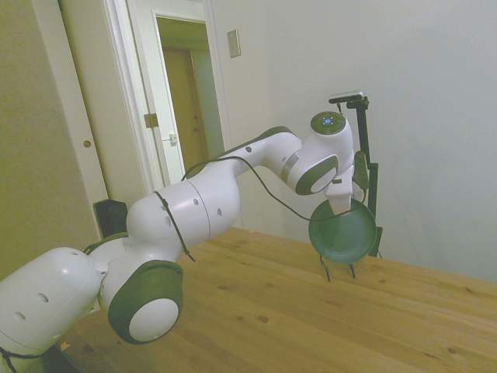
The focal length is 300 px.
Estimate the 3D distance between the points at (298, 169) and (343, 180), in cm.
14.1
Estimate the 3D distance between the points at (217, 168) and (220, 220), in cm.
10.4
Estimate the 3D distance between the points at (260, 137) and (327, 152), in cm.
15.2
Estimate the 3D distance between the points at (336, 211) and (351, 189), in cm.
8.1
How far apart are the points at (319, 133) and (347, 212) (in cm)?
24.3
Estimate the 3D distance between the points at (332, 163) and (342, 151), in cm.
3.7
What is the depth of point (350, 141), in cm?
61.5
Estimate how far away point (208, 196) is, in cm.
47.5
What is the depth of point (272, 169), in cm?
66.0
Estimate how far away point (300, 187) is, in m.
0.61
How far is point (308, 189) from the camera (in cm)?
61.2
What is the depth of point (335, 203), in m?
0.71
